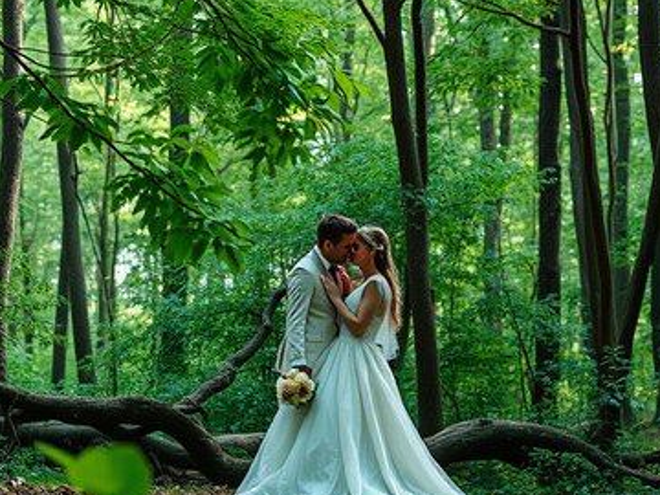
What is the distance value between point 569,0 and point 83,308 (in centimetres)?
1044

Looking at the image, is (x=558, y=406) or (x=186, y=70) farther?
(x=558, y=406)

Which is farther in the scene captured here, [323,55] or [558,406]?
[558,406]

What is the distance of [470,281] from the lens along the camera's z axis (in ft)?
52.6

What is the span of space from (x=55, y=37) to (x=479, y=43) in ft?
21.0

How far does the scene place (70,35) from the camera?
31.4m

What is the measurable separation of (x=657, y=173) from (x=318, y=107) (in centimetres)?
517

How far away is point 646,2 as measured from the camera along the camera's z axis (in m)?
15.5

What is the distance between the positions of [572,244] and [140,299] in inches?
794

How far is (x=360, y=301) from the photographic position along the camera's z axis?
837cm

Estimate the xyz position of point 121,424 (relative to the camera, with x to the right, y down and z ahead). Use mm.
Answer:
(-1686, 1435, 9597)

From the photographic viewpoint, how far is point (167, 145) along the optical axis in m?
8.13

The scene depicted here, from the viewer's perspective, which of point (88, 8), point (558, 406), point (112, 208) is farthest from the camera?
point (88, 8)

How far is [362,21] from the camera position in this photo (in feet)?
89.7

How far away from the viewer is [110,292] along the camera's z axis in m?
27.8

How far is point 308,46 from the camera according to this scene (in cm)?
814

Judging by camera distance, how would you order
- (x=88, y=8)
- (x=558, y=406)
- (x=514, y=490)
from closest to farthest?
(x=514, y=490)
(x=558, y=406)
(x=88, y=8)

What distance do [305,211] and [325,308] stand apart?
6314 mm

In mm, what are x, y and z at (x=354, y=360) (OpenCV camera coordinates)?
(169, 781, 8294)

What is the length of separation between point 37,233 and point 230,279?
23792 millimetres

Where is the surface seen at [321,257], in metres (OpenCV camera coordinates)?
(-0.06, 0.07, 8.33)

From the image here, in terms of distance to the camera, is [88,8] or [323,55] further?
[88,8]

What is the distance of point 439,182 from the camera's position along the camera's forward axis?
1484cm
